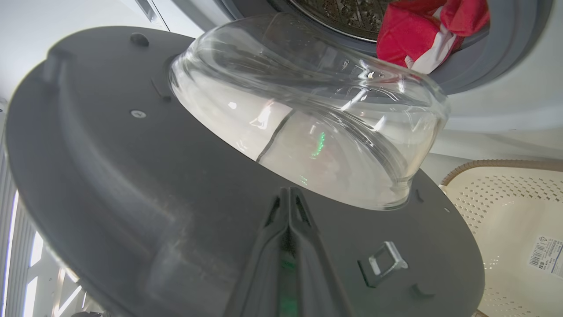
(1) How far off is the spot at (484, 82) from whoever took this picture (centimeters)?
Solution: 23.1
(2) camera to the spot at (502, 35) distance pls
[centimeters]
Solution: 15.7
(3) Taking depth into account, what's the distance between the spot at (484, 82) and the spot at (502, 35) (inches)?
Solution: 3.6
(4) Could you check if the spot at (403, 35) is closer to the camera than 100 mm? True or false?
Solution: false
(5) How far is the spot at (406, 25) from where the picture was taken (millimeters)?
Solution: 308
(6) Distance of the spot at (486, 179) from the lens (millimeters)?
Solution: 400
